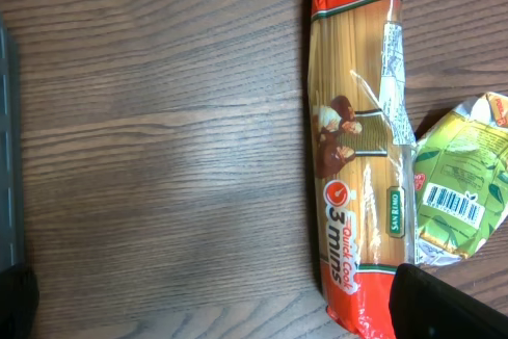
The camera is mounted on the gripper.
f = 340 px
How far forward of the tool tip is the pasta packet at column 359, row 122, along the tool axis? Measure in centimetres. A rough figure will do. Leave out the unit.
14
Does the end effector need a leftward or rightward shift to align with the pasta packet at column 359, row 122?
right
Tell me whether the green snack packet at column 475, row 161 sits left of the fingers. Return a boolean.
False
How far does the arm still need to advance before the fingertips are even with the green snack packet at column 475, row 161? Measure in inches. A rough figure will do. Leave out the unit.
6
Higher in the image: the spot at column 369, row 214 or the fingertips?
The spot at column 369, row 214
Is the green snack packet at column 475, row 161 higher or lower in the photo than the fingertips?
Higher
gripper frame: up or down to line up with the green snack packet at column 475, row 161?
down
